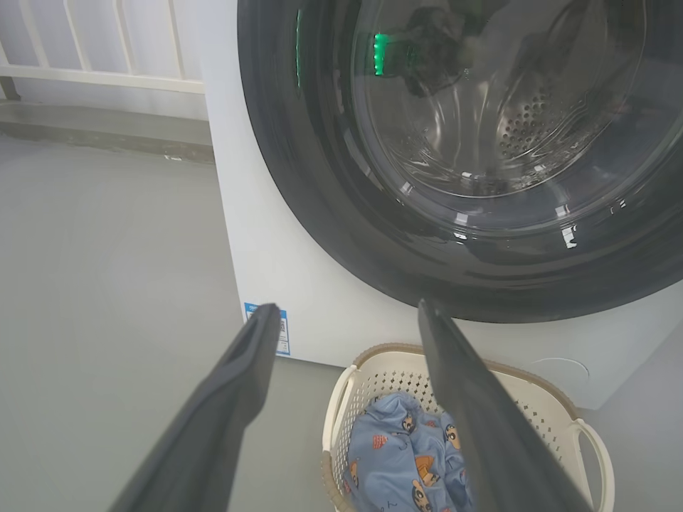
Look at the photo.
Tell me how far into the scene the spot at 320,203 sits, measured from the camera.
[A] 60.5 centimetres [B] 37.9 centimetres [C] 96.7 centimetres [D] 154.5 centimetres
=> [B] 37.9 centimetres
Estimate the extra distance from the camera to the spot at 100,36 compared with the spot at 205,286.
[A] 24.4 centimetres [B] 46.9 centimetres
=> [B] 46.9 centimetres
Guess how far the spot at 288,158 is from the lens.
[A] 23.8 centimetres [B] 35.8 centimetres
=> [B] 35.8 centimetres
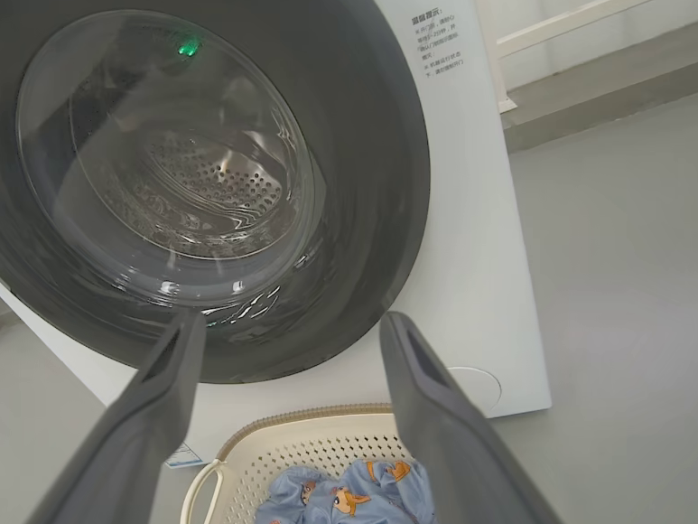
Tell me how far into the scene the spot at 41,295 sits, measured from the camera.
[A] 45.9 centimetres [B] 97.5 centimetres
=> [A] 45.9 centimetres
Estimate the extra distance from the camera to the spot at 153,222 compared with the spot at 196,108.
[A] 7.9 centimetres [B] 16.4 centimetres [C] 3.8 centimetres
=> [A] 7.9 centimetres
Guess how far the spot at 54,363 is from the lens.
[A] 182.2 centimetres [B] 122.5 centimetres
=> [B] 122.5 centimetres
